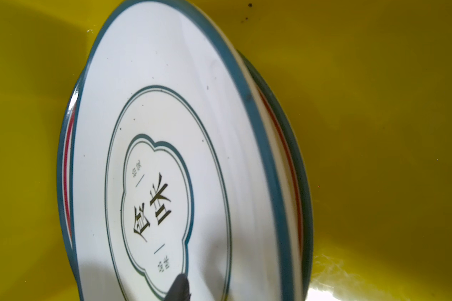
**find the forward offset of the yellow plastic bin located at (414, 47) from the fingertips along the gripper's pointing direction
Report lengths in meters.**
roughly 0.038 meters

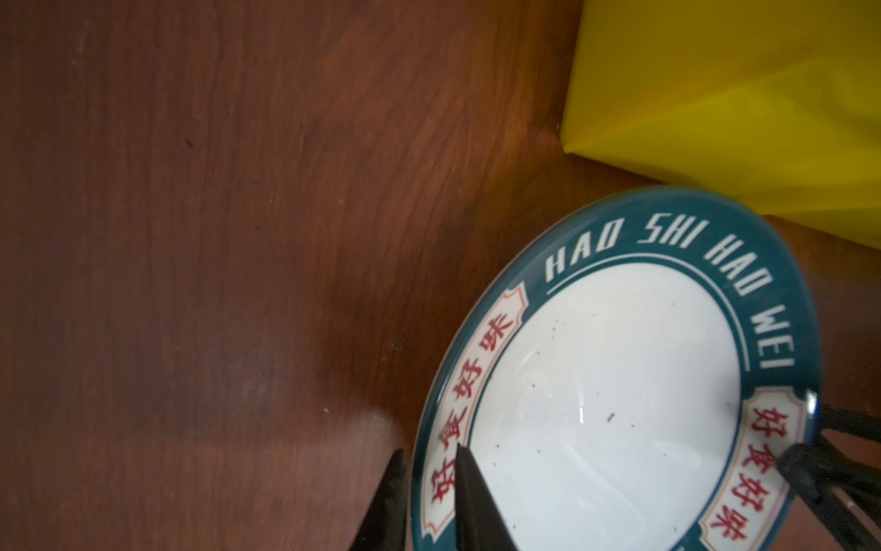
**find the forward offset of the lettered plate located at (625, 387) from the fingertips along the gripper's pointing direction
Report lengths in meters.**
roughly 0.045 meters

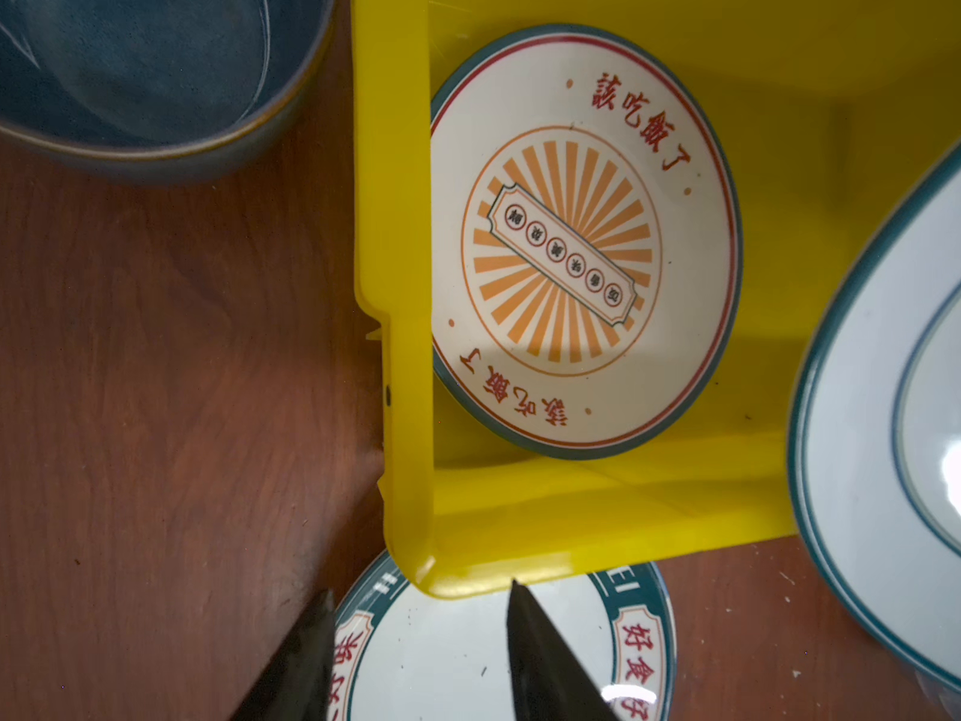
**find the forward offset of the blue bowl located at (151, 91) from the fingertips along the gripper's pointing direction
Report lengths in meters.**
roughly 0.143 meters

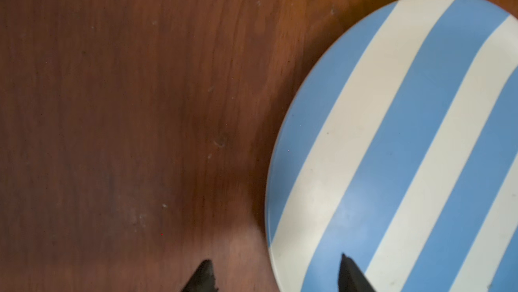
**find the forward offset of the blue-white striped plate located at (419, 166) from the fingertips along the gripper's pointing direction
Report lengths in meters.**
roughly 0.063 meters

